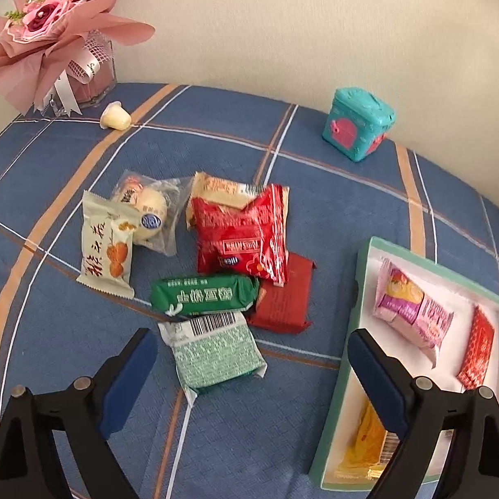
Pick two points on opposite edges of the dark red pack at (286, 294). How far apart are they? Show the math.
True size ≈ 6.8 cm
Opposite edges: (275, 332), (299, 254)
Apparent size = sqrt((299 - 275)^2 + (332 - 254)^2) = 82 px
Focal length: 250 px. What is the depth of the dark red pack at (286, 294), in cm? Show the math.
Depth = focal length * true size / apparent size = 250 * 6.8 / 82 = 20.7 cm
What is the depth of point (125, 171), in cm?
23.9
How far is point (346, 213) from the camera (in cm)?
26.7
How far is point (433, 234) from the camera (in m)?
0.274
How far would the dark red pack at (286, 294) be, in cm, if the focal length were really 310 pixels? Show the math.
Depth = focal length * true size / apparent size = 310 * 6.8 / 82 = 25.7 cm
